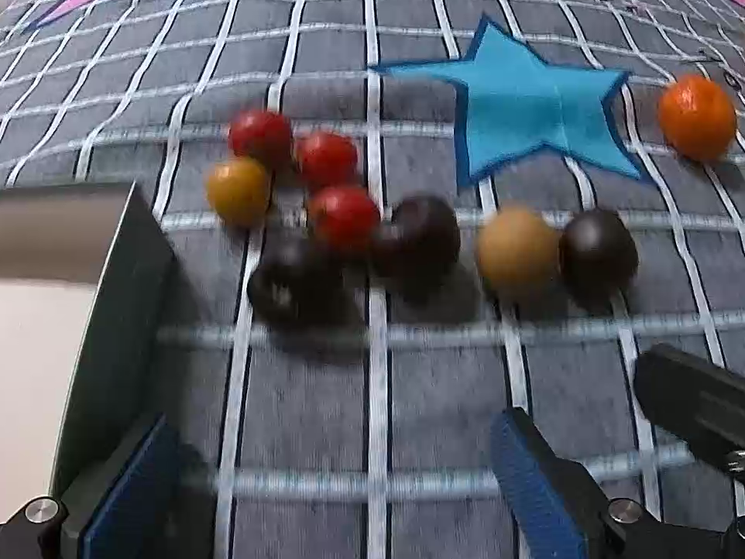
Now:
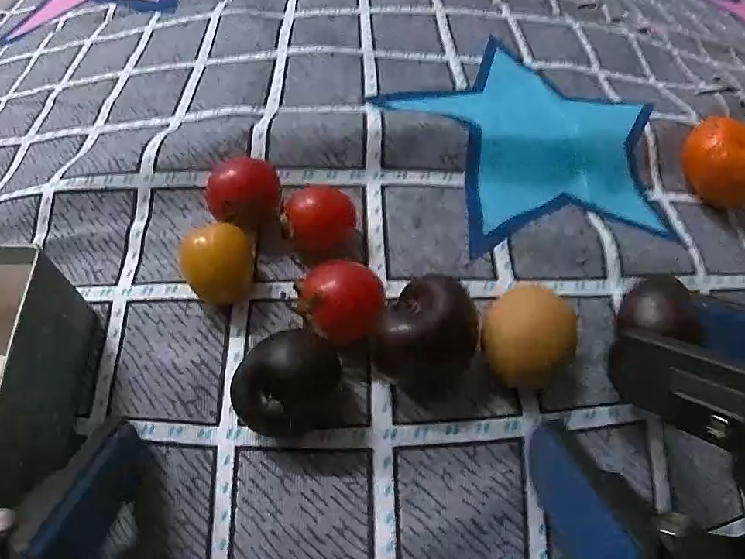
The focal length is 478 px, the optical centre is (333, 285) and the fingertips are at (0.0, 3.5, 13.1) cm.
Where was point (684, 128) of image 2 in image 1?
[662, 89]
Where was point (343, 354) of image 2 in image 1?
[344, 267]
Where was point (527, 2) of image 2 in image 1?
out of view
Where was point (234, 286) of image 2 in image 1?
[251, 210]
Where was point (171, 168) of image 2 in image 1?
[197, 122]
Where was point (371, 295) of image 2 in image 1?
[367, 213]
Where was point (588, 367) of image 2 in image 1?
[563, 285]
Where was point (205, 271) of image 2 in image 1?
[226, 198]
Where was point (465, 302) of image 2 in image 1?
[449, 217]
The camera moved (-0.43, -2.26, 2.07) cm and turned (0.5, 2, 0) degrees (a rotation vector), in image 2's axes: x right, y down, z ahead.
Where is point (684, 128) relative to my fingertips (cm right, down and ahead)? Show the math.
Same point in image 1: (662, 89)
Lens distortion: too large to triangulate
Depth by eye: about 16.4 cm
Right of the camera: about 15.8 cm
Down from the camera: about -7.1 cm
Offset = (right, down, depth) - fingertips = (15.8, -7.1, 16.4) - (0.0, 3.5, 13.1) = (15.8, -10.6, 3.3) cm
Between the fingers? no
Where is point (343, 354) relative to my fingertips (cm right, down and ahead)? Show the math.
Same point in image 1: (344, 267)
Lens distortion: small
Without the rotation = (344, 267) rotated by (-0.5, -2, 0) degrees = (327, 271)
Parallax in y = 271 - 354 = -83 px
Pixels from centre = 271 - 285 = -14 px
Depth = (focal length * move down - pixels from centre * move ahead) / parallax = (478 * (-2.26) - (-14) * 2.07) / (-83) = (-1080.28 - (-28.98)) / (-83) = -1051.3 / (-83) = 12.7 cm
Right of the camera = (x - centre x) * depth / focal length = (343 - 333) * 12.7 / 478 = 0.3 cm
Down from the camera = (y - centre y) * depth / focal length = (354 - 285) * 12.7 / 478 = 1.8 cm
Offset = (right, down, depth) - fingertips = (0.3, 1.8, 12.7) - (0.0, 3.5, 13.1) = (0.3, -1.7, -0.4) cm
Between the fingers? maybe
